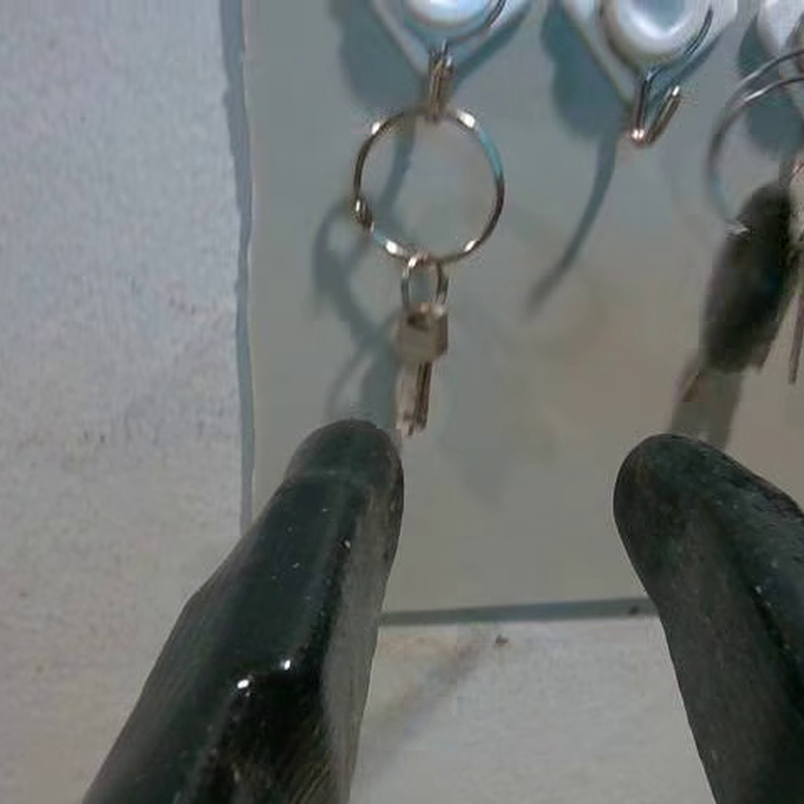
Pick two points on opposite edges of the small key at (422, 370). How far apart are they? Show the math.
Physical span ≈ 3.8 cm
Endpoints: (422, 305), (422, 429)
Span in pixels = 429 - 305 = 124 px
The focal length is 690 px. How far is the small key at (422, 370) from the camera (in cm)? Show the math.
Depth = focal length · physical span / span in pixels = 690 · 3.8 / 124 = 21.1 cm
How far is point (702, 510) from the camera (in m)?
0.080
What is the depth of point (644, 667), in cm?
27.4
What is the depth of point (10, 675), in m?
0.211
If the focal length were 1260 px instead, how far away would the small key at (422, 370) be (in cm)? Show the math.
Depth = focal length · physical span / span in pixels = 1260 · 3.8 / 124 = 38.6 cm
